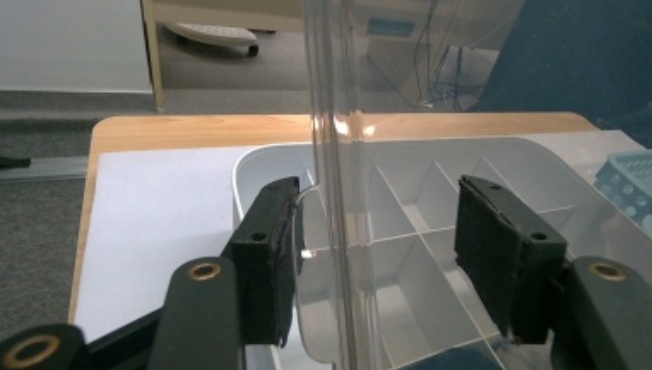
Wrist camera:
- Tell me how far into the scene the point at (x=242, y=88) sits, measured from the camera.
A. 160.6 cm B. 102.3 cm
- A
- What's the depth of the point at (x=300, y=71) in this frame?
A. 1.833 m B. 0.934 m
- A
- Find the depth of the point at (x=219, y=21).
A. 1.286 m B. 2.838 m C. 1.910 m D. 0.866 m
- A
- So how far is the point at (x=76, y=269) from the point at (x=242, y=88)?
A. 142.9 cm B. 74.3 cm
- A
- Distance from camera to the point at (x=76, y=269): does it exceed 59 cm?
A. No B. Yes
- A
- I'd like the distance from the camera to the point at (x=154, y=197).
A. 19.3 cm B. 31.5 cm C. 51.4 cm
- B
